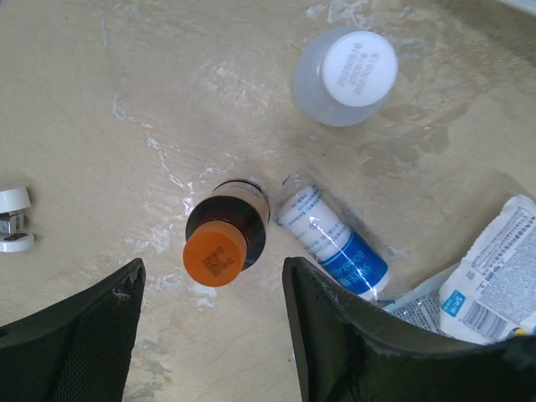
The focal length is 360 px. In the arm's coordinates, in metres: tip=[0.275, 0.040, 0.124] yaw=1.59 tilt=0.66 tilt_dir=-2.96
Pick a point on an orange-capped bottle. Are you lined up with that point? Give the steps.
Orange-capped bottle: at (228, 219)
Spot straight below the gripper: (227, 253)
Gap right in the picture ≈ -0.002 m
Gap up in the picture ≈ 0.012 m
Picture right, in the arm's axes = (cos(yaw), sin(yaw)) = (cos(1.59), sin(1.59)) = (-0.019, 1.000)
Picture up, in the arm's axes = (-sin(yaw), cos(yaw)) = (-1.000, -0.019)
Move = gap right * picture right + gap up * picture up = -0.002 * (-0.019, 1.000) + 0.012 * (-1.000, -0.019) = (-0.012, -0.002) m
Goal = tip + move = (0.275, 0.040) + (-0.012, -0.002) = (0.263, 0.038) m
Length of the move = sqrt((-0.012)^2 + (-0.002)^2) = 0.012 m
Lined up (within 0.02 m)? 0.012 < 0.02, so yes
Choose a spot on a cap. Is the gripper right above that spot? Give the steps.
Cap: at (358, 71)
Spot straight below the gripper: (227, 253)
Gap right in the picture ≈ 0.052 m
Gap up in the picture ≈ 0.077 m
Picture right, in the arm's axes = (cos(yaw), sin(yaw)) = (cos(1.59), sin(1.59)) = (-0.019, 1.000)
Picture up, in the arm's axes = (-sin(yaw), cos(yaw)) = (-1.000, -0.019)
Move = gap right * picture right + gap up * picture up = 0.052 * (-0.019, 1.000) + 0.077 * (-1.000, -0.019) = (-0.078, 0.051) m
Goal = tip + move = (0.275, 0.040) + (-0.078, 0.051) = (0.197, 0.091) m
Length of the move = sqrt((-0.078)^2 + 0.051^2) = 0.093 m
Lined up (within 0.02 m)? 0.093 >= 0.02, so no
